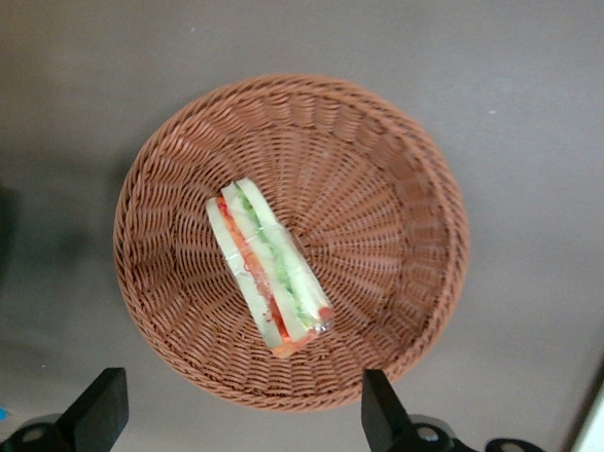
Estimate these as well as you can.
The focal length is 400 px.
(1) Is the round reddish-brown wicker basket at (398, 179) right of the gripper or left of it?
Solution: Right
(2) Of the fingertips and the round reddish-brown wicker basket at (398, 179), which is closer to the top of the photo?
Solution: The round reddish-brown wicker basket at (398, 179)
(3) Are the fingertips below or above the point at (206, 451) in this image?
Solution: Above
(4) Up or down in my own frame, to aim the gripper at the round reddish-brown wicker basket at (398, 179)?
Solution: Up
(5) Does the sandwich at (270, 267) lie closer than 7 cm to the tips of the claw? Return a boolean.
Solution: False
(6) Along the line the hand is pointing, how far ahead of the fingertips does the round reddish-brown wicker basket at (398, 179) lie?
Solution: 192 mm
